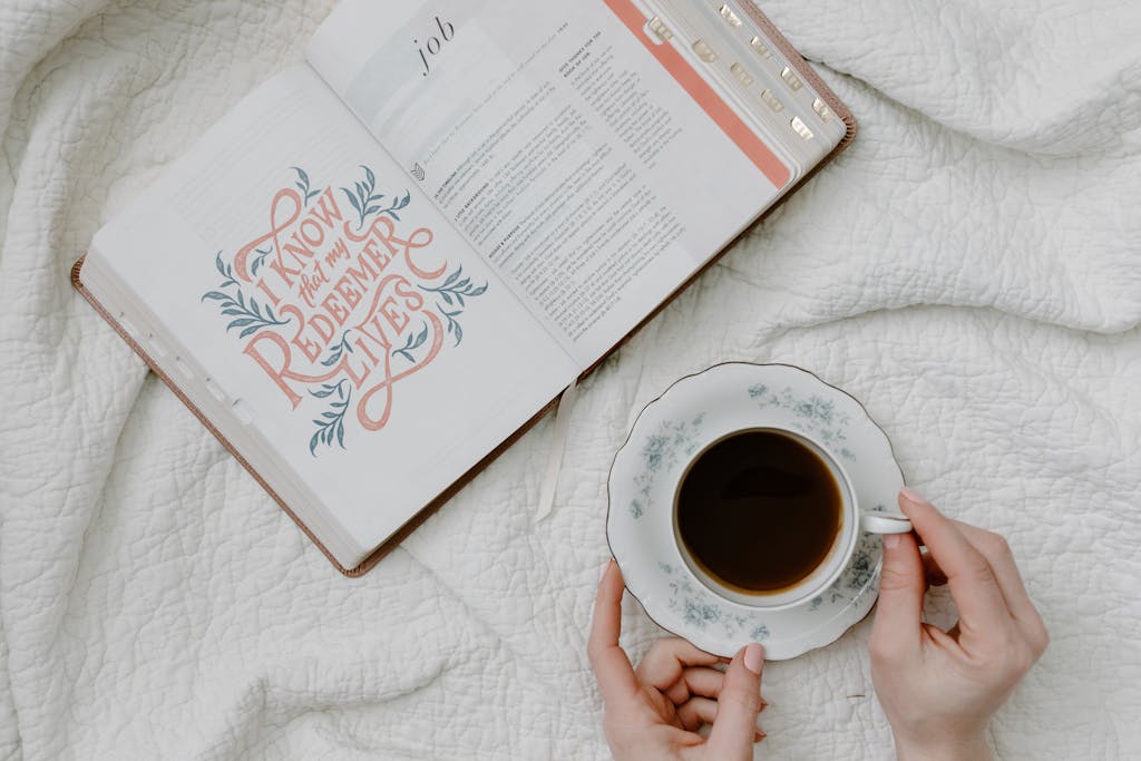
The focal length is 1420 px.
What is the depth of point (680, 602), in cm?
70.5
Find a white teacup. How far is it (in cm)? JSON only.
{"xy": [830, 558], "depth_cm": 69.0}
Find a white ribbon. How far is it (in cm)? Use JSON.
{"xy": [557, 449], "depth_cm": 73.6}
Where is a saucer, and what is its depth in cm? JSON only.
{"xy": [665, 467], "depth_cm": 70.4}
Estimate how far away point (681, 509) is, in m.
0.702
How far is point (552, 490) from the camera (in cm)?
73.6
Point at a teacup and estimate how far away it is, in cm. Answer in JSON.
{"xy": [769, 518], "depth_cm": 70.0}
